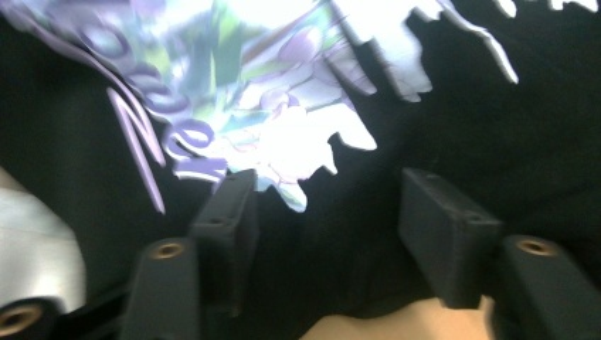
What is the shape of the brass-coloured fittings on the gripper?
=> Round, like rings
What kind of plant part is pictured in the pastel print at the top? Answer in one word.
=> Flowers
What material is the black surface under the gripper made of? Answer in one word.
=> Fabric
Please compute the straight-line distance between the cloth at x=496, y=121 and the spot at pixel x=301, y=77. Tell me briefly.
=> The straight-line distance between the cloth at x=496, y=121 and the spot at pixel x=301, y=77 is 7.2 centimeters.
